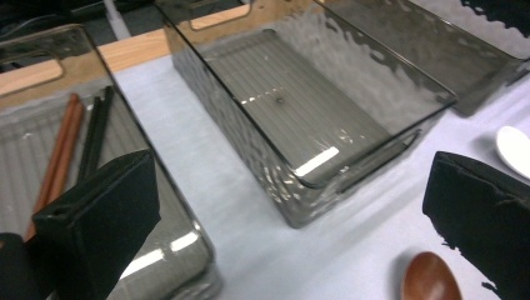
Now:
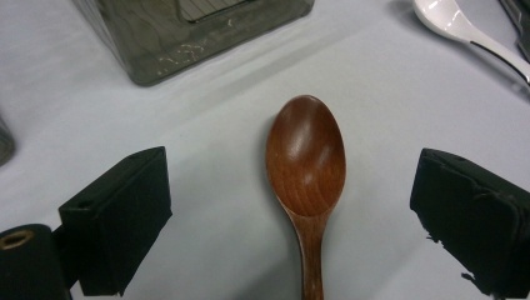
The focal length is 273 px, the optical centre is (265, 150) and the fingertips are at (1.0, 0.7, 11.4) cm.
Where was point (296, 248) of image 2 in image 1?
out of view
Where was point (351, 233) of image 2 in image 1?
out of view
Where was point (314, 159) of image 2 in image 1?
out of view
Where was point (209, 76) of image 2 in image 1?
[341, 219]
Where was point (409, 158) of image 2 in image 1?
out of view
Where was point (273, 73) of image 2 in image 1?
[389, 215]
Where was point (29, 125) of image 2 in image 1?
[225, 260]
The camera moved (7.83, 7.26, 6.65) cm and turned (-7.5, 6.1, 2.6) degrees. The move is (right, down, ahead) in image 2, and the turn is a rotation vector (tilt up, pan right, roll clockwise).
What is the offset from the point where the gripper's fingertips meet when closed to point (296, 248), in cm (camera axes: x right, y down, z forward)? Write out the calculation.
Match in image 1: out of view, so can't triangulate
Depth ≈ 13.1 cm
Right of the camera = (x − centre x) × depth ÷ focal length = (296 − 265) × 13.1 ÷ 273 = 1.5 cm
Down from the camera = (y − centre y) × depth ÷ focal length = (248 − 150) × 13.1 ÷ 273 = 4.7 cm
From the fingertips = (right, down, depth) − fingertips = (1.5, 4.7, 13.1) − (1.0, 0.7, 11.4) = (0.5, 4.0, 1.7) cm
Would the fingertips close on that exact spot? no
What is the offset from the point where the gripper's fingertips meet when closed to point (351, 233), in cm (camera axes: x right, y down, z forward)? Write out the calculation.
Match in image 1: out of view, so can't triangulate
Depth ≈ 13.8 cm
Right of the camera = (x − centre x) × depth ÷ focal length = (351 − 265) × 13.8 ÷ 273 = 4.3 cm
Down from the camera = (y − centre y) × depth ÷ focal length = (233 − 150) × 13.8 ÷ 273 = 4.2 cm
From the fingertips = (right, down, depth) − fingertips = (4.3, 4.2, 13.8) − (1.0, 0.7, 11.4) = (3.3, 3.5, 2.4) cm
Would the fingertips close on that exact spot? no
